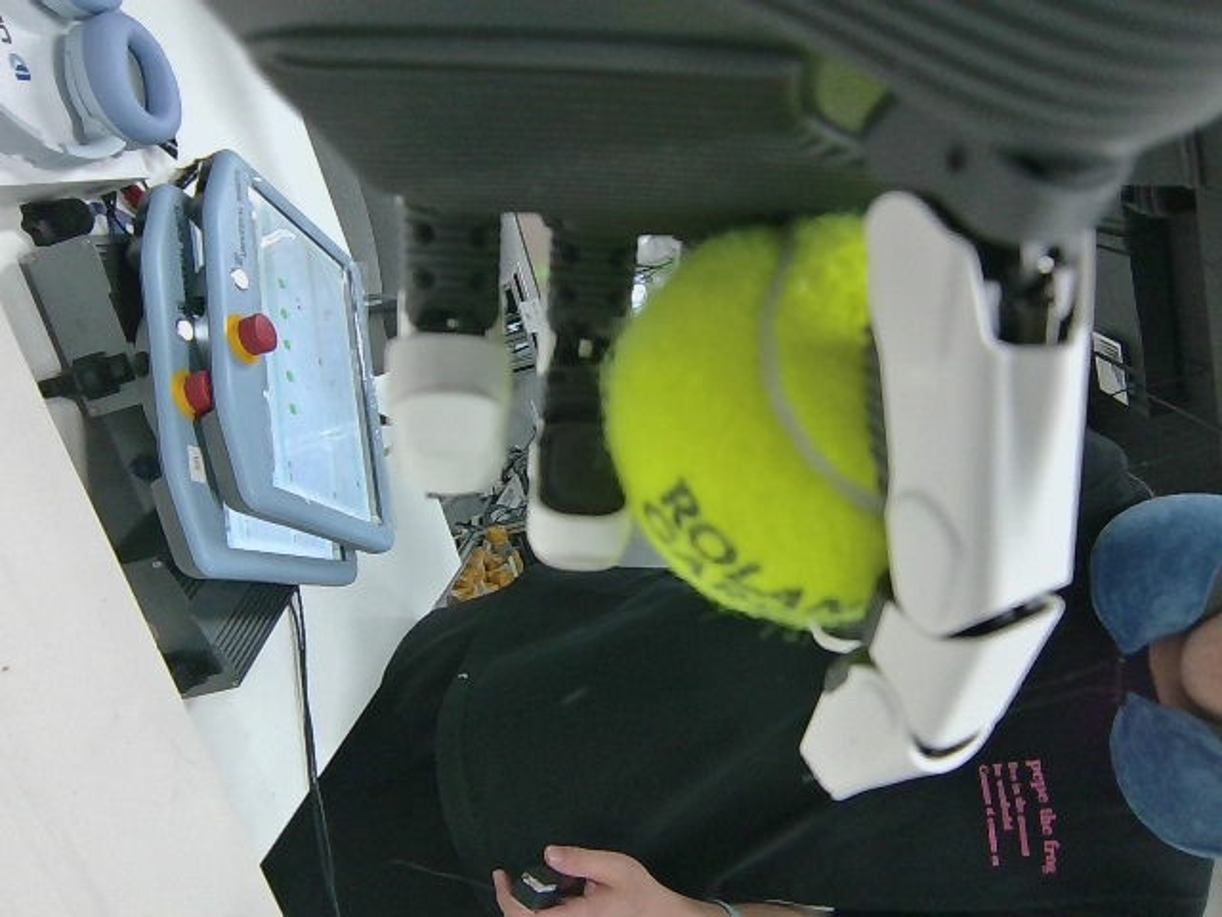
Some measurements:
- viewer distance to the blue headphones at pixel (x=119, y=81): 57 cm
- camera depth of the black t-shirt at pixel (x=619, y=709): 84 cm
